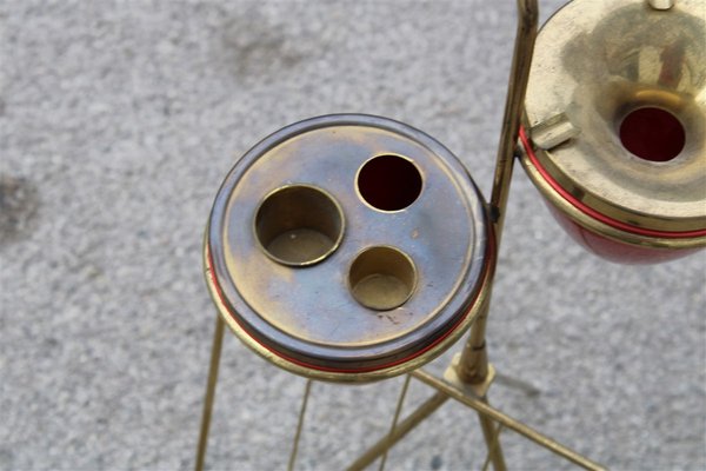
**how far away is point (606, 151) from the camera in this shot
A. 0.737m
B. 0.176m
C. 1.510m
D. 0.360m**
A.

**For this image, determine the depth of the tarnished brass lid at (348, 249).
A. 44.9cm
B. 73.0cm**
B.

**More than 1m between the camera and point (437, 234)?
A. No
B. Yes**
A.

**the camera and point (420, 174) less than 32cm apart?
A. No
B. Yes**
A.

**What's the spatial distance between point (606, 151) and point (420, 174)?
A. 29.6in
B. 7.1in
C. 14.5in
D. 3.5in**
D.

